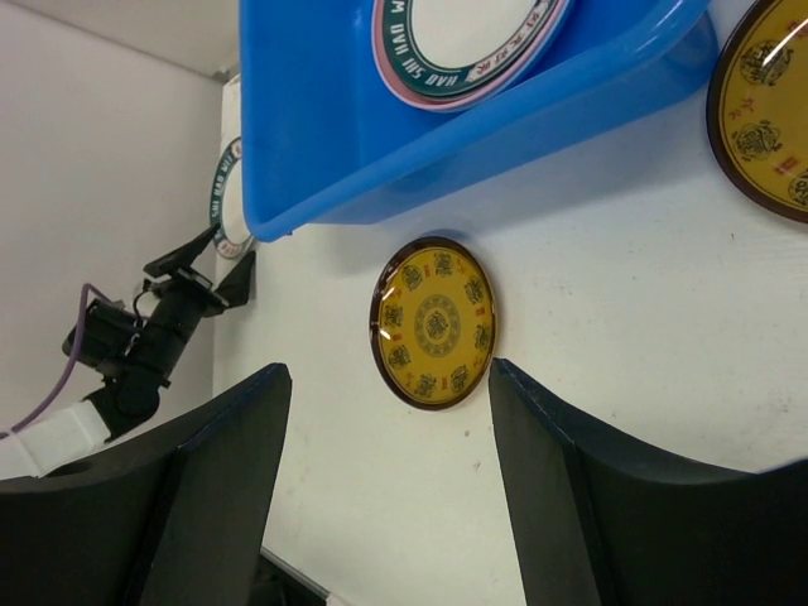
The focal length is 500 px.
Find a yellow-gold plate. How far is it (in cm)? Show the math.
Position in the image: (433, 308)
Endpoints: (433, 237), (433, 408)
Span in the image = 408 - 237 = 171 px
Physical span ≈ 14.7 cm
Depth = focal length · physical span / span in the image = 500 · 14.7 / 171 = 43.0 cm
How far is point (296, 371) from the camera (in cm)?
61.8
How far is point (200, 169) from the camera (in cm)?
86.8
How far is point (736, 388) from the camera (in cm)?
27.8
